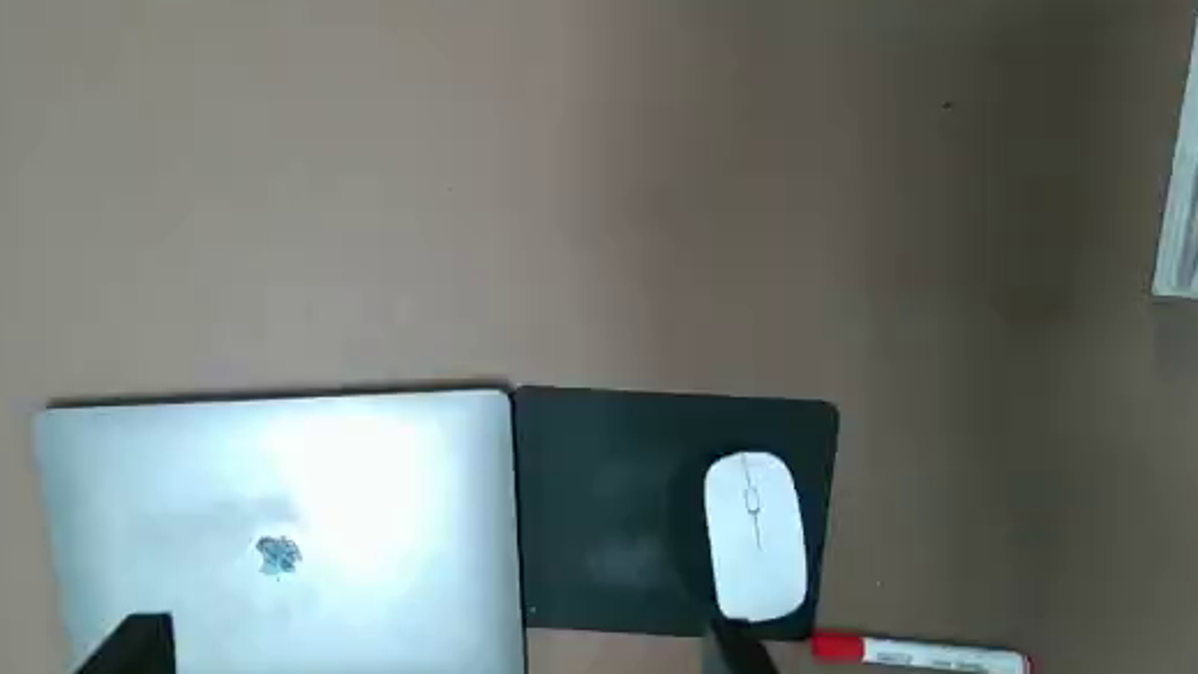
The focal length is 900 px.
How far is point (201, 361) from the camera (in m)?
0.568
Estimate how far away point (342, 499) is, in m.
0.570
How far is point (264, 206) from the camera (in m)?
0.551
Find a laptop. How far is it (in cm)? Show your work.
Pixel: (322, 541)
Endpoints: (56, 563), (515, 544)
Apparent size = √((515 - 56)² + (563 - 544)²) = 459 px
True size ≈ 30.2 cm
Depth = focal length × true size / apparent size = 900 × 30.2 / 459 = 59.2 cm
